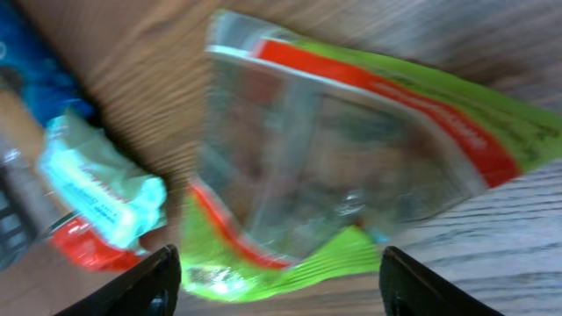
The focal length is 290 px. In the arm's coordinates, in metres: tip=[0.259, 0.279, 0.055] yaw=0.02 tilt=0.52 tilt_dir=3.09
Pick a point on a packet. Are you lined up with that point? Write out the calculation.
Packet: pixel (356, 140)
Spot straight below the gripper: (339, 185)
Offset right in the picture ≈ 0.005 m
Offset up in the picture ≈ 0.025 m
Picture right, in the arm's axes = (cos(yaw), sin(yaw)) = (cos(0.02), sin(0.02)) = (1.000, 0.020)
Picture up, in the arm's axes = (-sin(yaw), cos(yaw)) = (-0.020, 1.000)
Move = offset right × picture right + offset up × picture up = 0.005 × (1.000, 0.020) + 0.025 × (-0.020, 1.000) = (0.005, 0.025) m
New position = tip + move = (0.259, 0.279) + (0.005, 0.025) = (0.264, 0.304) m
Distance to move = √(0.005² + 0.025²) = 0.025 m
Lined up (within 0.02 m)? 0.025 ≥ 0.02, so no
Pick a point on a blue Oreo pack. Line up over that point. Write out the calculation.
Blue Oreo pack: pixel (33, 75)
Spot straight below the gripper: (339, 185)
Offset right in the picture ≈ -0.246 m
Offset up in the picture ≈ 0.043 m
Picture right, in the arm's axes = (cos(yaw), sin(yaw)) = (cos(0.02), sin(0.02)) = (1.000, 0.020)
Picture up, in the arm's axes = (-sin(yaw), cos(yaw)) = (-0.020, 1.000)
Move = offset right × picture right + offset up × picture up = -0.246 × (1.000, 0.020) + 0.043 × (-0.020, 1.000) = (-0.247, 0.038) m
New position = tip + move = (0.259, 0.279) + (-0.247, 0.038) = (0.012, 0.317) m
Distance to move = √((-0.247)² + 0.038²) = 0.250 m
Lined up before moving (within 0.02 m)? 0.250 ≥ 0.02, so no
